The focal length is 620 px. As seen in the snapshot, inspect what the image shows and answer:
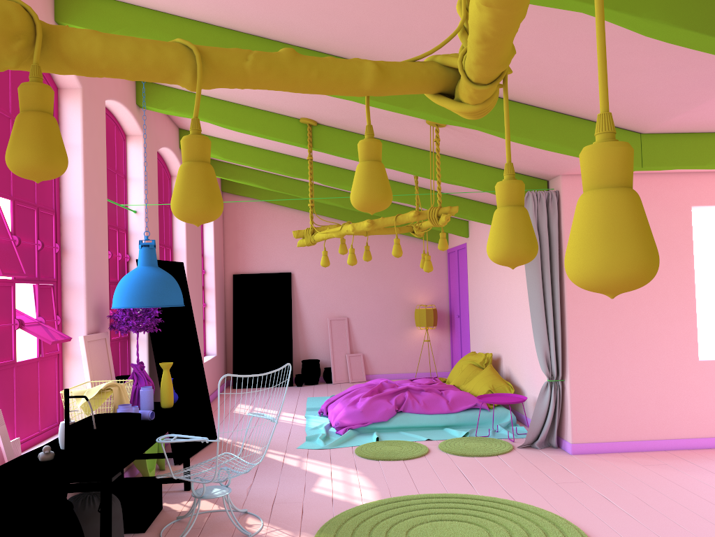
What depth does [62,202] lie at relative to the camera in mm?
5109

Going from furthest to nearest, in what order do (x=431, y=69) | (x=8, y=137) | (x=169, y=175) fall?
1. (x=169, y=175)
2. (x=8, y=137)
3. (x=431, y=69)

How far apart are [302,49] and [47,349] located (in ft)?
9.96

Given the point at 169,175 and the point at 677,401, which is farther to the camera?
the point at 169,175

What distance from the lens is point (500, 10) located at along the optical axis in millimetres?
899

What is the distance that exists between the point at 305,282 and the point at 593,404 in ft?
22.8

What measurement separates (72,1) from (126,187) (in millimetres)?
2513

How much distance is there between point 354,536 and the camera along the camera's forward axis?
14.2 feet

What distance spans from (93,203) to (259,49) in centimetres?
197

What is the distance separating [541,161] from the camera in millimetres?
6213

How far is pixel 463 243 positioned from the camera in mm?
11057

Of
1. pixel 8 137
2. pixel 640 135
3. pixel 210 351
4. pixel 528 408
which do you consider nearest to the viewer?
pixel 8 137

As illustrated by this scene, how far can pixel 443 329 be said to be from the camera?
41.0 feet

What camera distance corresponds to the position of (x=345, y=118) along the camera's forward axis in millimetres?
6319

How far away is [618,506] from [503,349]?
402 cm

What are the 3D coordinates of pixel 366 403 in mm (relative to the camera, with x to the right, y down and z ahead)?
(111, 1620, 7842)

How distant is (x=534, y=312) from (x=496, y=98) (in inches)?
215

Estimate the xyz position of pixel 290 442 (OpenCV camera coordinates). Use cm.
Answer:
(-80, 198, 736)

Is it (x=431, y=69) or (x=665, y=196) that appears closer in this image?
(x=431, y=69)

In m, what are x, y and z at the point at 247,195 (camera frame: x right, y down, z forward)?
(-2.17, -1.58, 12.23)

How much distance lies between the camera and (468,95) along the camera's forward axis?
136 cm

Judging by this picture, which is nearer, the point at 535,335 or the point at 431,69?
the point at 431,69

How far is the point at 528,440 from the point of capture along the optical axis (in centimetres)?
674
